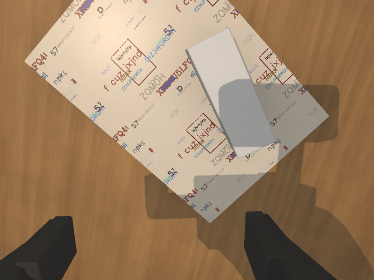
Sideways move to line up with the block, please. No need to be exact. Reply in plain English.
It comes to 4 centimetres right.
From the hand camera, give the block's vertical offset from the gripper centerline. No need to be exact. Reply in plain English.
Go 5 centimetres up.
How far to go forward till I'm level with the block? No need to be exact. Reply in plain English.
Close to 8 centimetres.
